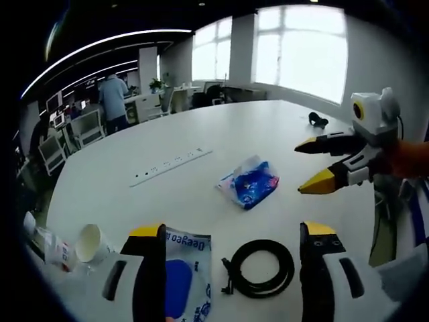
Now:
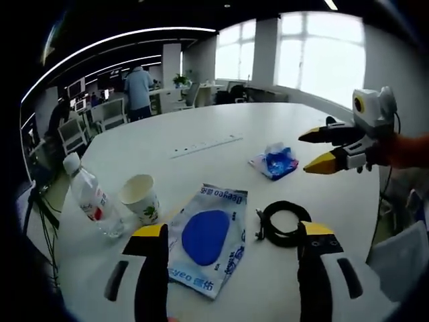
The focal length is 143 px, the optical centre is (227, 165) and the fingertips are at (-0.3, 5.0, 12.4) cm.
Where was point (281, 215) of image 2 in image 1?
[255, 258]
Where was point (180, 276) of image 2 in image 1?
out of view
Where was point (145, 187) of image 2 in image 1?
[94, 242]
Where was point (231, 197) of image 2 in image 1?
[191, 243]
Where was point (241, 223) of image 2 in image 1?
[205, 275]
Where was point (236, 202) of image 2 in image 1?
[199, 248]
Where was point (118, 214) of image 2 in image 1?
[82, 265]
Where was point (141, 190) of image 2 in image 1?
[92, 245]
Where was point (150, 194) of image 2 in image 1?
[101, 249]
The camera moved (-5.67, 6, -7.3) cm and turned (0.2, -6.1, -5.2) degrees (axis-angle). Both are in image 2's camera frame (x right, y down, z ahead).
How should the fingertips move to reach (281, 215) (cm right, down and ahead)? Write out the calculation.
In image 1: (255, 258)
Lens distortion: too large to triangulate
Depth by eye ≈ 26.8 cm
Right of the camera ≈ 11.1 cm
Down from the camera ≈ 10.3 cm
From the fingertips = (right, down, depth) - fingertips = (11.1, 10.3, 26.8) - (-0.3, 5.0, 12.4) = (11.4, 5.3, 14.4) cm
Between the fingers? no
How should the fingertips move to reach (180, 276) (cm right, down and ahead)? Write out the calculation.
In image 1: out of view, so can't triangulate
Depth by eye ≈ 14.5 cm
Right of the camera ≈ -6.6 cm
Down from the camera ≈ 15.5 cm
From the fingertips = (right, down, depth) - fingertips = (-6.6, 15.5, 14.5) - (-0.3, 5.0, 12.4) = (-6.3, 10.5, 2.1) cm
Between the fingers? no
